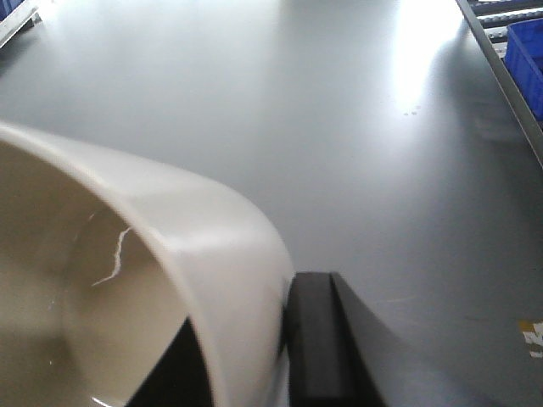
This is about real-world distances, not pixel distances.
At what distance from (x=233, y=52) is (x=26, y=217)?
2332 millimetres

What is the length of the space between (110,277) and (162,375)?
0.287 ft

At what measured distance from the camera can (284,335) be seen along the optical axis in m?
0.10

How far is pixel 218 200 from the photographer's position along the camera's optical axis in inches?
4.26

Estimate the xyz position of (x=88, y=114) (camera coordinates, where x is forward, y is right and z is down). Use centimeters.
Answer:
(202.7, -87.2, -36.3)

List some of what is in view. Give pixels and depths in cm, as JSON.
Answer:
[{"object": "bin", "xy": [527, 66], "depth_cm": 142.2}]

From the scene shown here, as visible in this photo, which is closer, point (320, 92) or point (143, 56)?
point (320, 92)

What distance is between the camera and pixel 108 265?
0.16m

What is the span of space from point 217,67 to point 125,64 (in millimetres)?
545

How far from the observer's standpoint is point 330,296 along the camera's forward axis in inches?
4.18

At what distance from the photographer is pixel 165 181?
97 millimetres

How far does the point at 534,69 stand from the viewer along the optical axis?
135.3 cm

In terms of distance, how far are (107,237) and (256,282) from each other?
0.08 m

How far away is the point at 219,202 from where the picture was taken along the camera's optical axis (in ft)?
0.35

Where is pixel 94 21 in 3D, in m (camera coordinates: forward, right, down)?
(2.857, -1.187, -1.136)

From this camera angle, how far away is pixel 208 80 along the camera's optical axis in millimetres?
2148

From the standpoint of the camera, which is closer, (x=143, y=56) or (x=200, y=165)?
(x=200, y=165)

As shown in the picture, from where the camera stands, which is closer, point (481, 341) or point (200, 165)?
point (481, 341)
